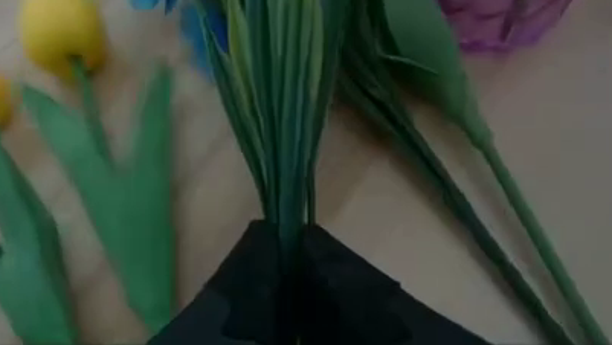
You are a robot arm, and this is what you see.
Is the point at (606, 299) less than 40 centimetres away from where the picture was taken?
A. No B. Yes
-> B. Yes
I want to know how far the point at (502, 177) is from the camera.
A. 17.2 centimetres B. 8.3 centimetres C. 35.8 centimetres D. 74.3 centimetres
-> A. 17.2 centimetres
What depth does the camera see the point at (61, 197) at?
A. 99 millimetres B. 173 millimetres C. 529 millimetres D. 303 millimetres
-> B. 173 millimetres
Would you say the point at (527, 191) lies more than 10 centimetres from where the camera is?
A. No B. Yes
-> B. Yes
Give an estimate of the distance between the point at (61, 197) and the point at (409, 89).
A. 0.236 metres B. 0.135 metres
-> B. 0.135 metres
